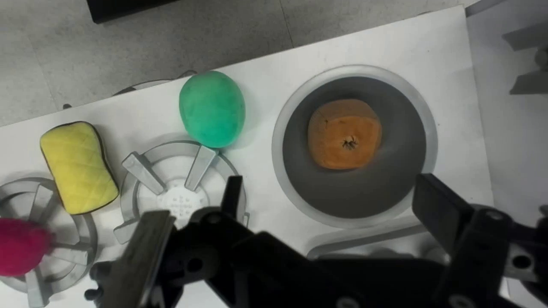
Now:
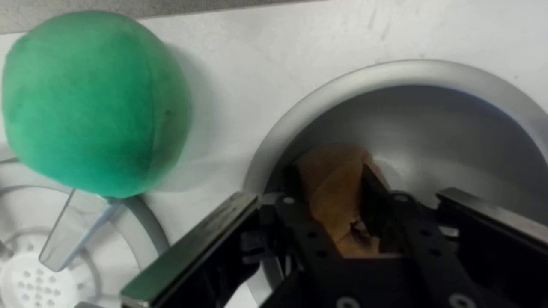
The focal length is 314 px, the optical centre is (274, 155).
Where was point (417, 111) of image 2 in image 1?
[347, 90]
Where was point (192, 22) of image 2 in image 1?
[237, 67]
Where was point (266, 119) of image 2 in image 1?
[278, 106]
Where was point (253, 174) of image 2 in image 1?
[276, 133]
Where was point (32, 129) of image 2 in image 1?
[197, 117]
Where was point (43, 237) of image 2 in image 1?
[180, 179]
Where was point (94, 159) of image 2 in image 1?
[219, 126]
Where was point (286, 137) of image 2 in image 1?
[289, 112]
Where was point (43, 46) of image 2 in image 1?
[197, 87]
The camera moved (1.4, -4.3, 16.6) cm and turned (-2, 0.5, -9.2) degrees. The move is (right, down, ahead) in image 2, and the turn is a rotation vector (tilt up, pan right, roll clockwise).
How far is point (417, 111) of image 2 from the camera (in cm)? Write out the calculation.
Match in image 1: (347, 90)
Lens distortion: small
Corrected for the turn = (347, 90) rotated by (2, -0.5, 9.2) degrees = (355, 91)
Shift in x = 355 − 417 = -62 px
Pixels from centre = 355 − 274 = 81 px
Depth = (focal length × move right − pixels from centre × move ahead) ÷ shift = (314 × 1.4 − 81 × 16.6) ÷ (-62) = (439.6 − 1344.6) ÷ (-62) = -905 ÷ (-62) = 14.6 cm
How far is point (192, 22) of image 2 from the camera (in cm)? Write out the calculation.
Match in image 1: (237, 67)
Lens distortion: small
Corrected for the turn = (237, 67) rotated by (2, -0.5, 9.2) degrees = (249, 50)
Shift in x = 249 − 192 = 57 px
Pixels from centre = 249 − 274 = -25 px
Depth = (focal length × move right − pixels from centre × move ahead) ÷ shift = (314 × 1.4 − (-25) × 16.6) ÷ 57 = (439.6 − (-415)) ÷ 57 = 854.6 ÷ 57 = 15.0 cm
